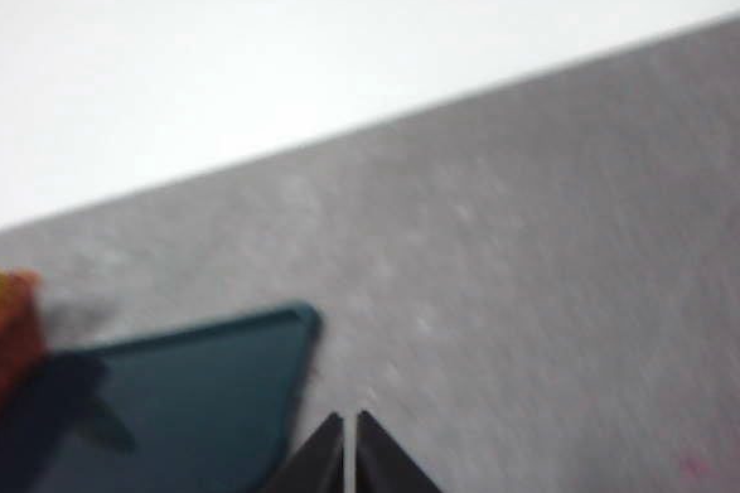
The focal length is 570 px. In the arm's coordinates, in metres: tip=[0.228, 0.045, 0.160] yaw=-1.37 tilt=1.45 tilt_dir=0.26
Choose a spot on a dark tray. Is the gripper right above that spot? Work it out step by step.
Dark tray: pixel (148, 429)
Where the gripper would land: below the picture
Gap right in the picture ≈ -0.180 m
Gap up in the picture ≈ 0.183 m
Picture right, in the arm's axes = (cos(yaw), sin(yaw)) = (cos(-1.37), sin(-1.37)) = (0.199, -0.980)
Picture up, in the arm's axes = (-sin(yaw), cos(yaw)) = (0.980, 0.199)
Move = gap right × picture right + gap up × picture up = -0.180 × (0.199, -0.980) + 0.183 × (0.980, 0.199) = (0.144, 0.213) m
Goal = tip + move = (0.228, 0.045) + (0.144, 0.213) = (0.372, 0.258) m
Length of the move = √(0.144² + 0.213²) = 0.257 m
Lined up (within 0.02 m)? 0.257 ≥ 0.02, so no
